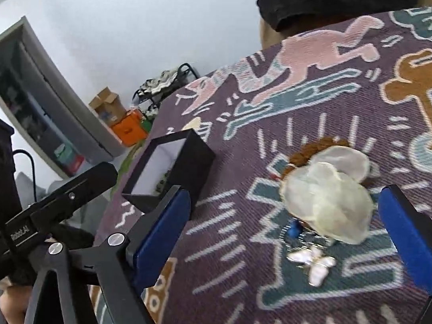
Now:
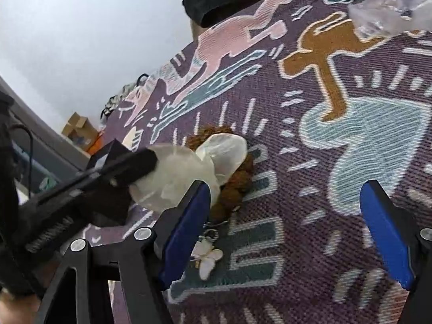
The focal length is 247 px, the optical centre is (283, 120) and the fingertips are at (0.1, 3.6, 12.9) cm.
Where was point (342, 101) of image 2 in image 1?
out of view
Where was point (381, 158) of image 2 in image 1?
out of view
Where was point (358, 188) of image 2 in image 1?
out of view
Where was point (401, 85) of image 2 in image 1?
out of view
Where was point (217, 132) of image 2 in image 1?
[337, 144]
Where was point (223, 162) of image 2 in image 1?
[344, 174]
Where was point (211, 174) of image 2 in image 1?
[339, 185]
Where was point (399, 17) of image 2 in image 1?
out of view
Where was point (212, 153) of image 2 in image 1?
[333, 163]
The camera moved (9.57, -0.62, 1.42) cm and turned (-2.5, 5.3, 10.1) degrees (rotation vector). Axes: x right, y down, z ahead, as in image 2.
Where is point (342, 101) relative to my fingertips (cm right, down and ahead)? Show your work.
Same point in image 1: out of view, so can't triangulate
Depth ≈ 21.9 cm
Right of the camera ≈ 5.4 cm
Down from the camera ≈ -1.7 cm
Offset = (right, down, depth) - fingertips = (5.4, -1.7, 21.9) - (0.1, 3.6, 12.9) = (5.3, -5.3, 9.0) cm
If I closed now, would that point be between the fingertips? no
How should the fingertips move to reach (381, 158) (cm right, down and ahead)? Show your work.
Same point in image 1: out of view, so can't triangulate
Depth ≈ 16.7 cm
Right of the camera ≈ 7.1 cm
Down from the camera ≈ 2.8 cm
Offset = (right, down, depth) - fingertips = (7.1, 2.8, 16.7) - (0.1, 3.6, 12.9) = (7.0, -0.8, 3.8) cm
If I closed now, would that point be between the fingertips? no
